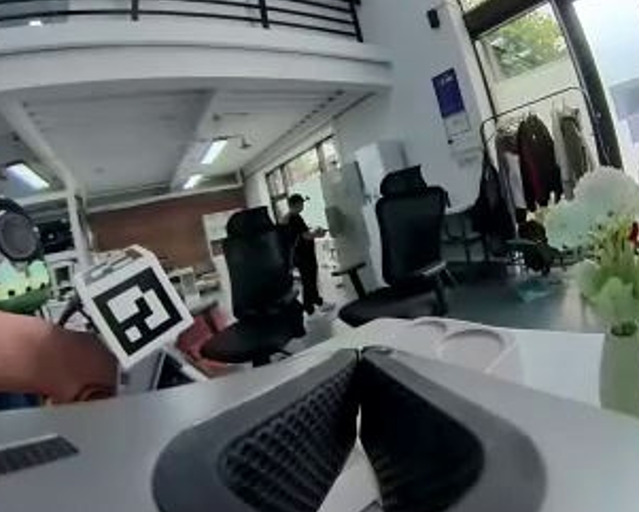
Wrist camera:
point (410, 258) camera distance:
185 cm
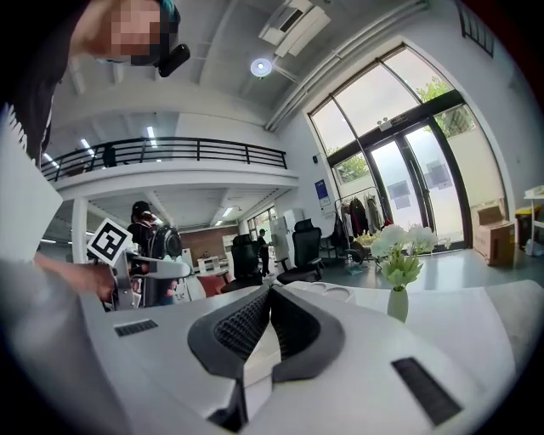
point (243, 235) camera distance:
204 cm
